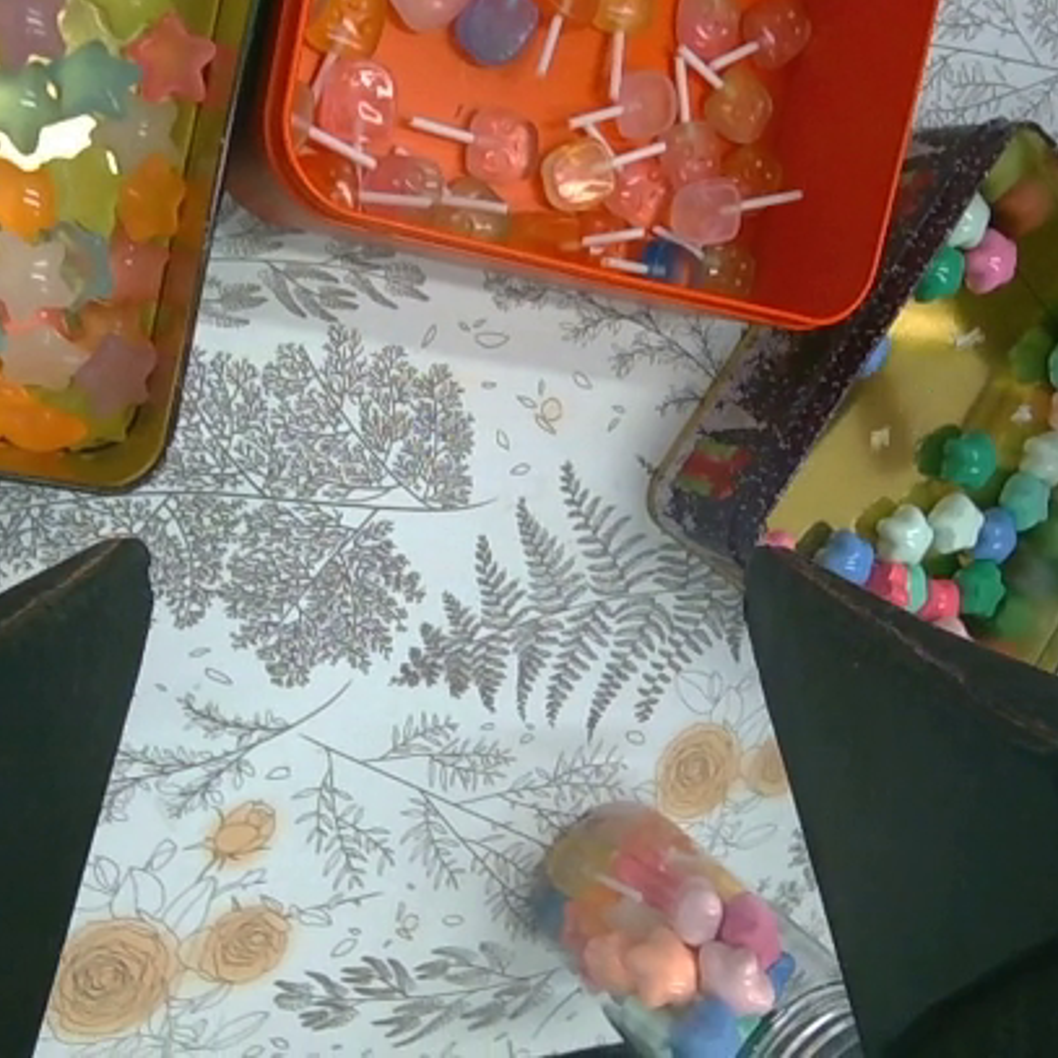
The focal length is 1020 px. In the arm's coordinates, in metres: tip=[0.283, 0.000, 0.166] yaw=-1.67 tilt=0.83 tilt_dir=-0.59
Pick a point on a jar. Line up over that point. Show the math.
Jar: pixel (697, 973)
Spot straight below the gripper: (206, 425)
Offset right in the picture ≈ 0.129 m
Offset up in the picture ≈ -0.170 m
Picture right, in the arm's axes = (cos(yaw), sin(yaw)) = (cos(-1.67), sin(-1.67)) = (-0.099, -0.995)
Picture up, in the arm's axes = (-sin(yaw), cos(yaw)) = (0.995, -0.099)
Move = offset right × picture right + offset up × picture up = 0.129 × (-0.099, -0.995) + (-0.170) × (0.995, -0.099) = (-0.182, -0.112) m
New position = tip + move = (0.283, 0.000) + (-0.182, -0.112) = (0.101, -0.112) m
Distance to move = √((-0.182)² + (-0.112)²) = 0.214 m
Already lined up (within 0.02 m)? 0.214 ≥ 0.02, so no
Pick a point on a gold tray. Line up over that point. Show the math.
Gold tray: pixel (963, 362)
Spot straight below the gripper: (206, 425)
Offset right in the picture ≈ 0.296 m
Offset up in the picture ≈ 0.007 m
Picture right, in the arm's axes = (cos(yaw), sin(yaw)) = (cos(-1.67), sin(-1.67)) = (-0.099, -0.995)
Picture up, in the arm's axes = (-sin(yaw), cos(yaw)) = (0.995, -0.099)
Move = offset right × picture right + offset up × picture up = 0.296 × (-0.099, -0.995) + 0.007 × (0.995, -0.099) = (-0.022, -0.295) m
New position = tip + move = (0.283, 0.000) + (-0.022, -0.295) = (0.261, -0.295) m
Distance to move = √((-0.022)² + (-0.295)²) = 0.296 m
Already lined up (within 0.02 m)? 0.296 ≥ 0.02, so no
